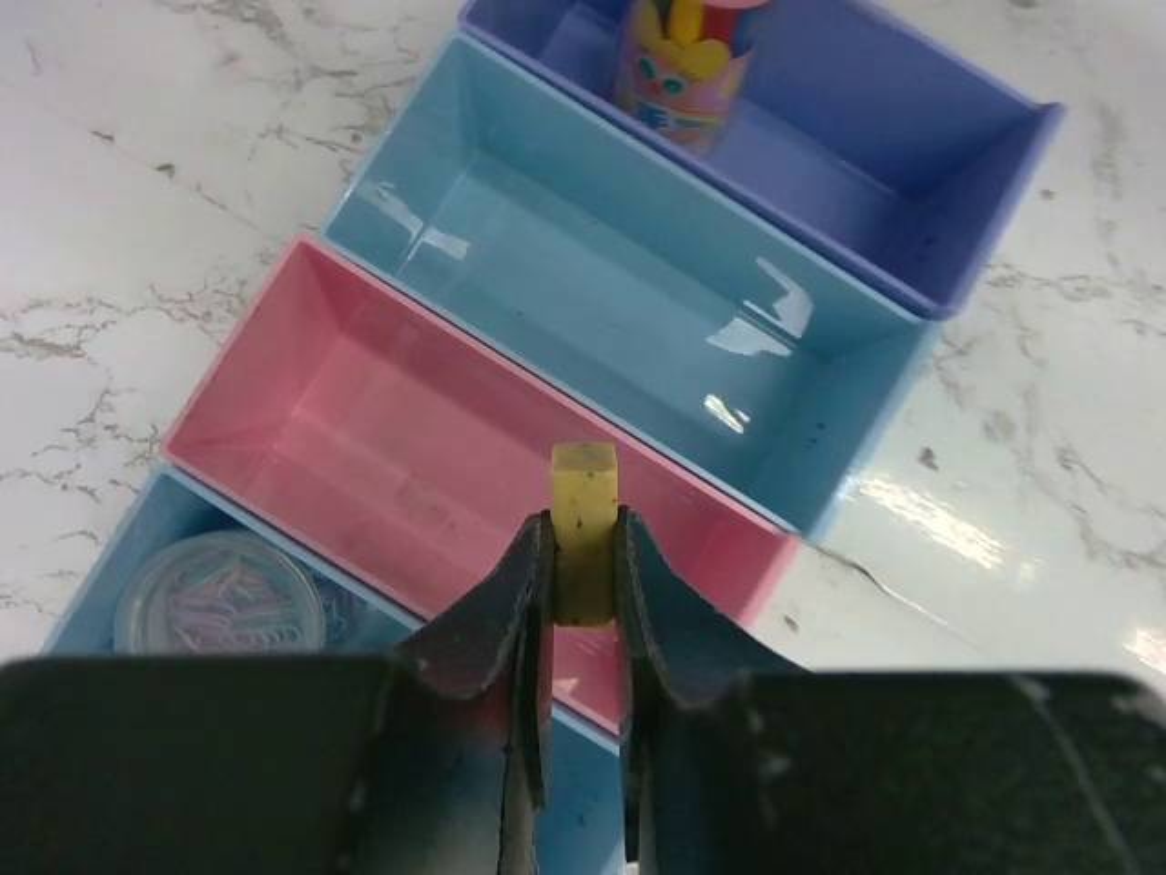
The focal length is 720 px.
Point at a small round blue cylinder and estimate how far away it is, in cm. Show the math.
Location: (221, 598)
Edges: (126, 592), (317, 592)
Size in the image = 317 - 126 = 191 px
True size ≈ 5.6 cm
Depth = focal length · true size / size in the image = 720 · 5.6 / 191 = 21.1 cm
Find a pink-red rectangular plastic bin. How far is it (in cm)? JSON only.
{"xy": [367, 429], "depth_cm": 26.7}
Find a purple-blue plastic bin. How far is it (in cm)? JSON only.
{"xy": [911, 148], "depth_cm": 25.3}
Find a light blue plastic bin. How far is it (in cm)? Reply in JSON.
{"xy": [602, 274], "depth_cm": 27.3}
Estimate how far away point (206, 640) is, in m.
0.223
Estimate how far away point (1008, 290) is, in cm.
28.5
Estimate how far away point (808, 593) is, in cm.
27.6
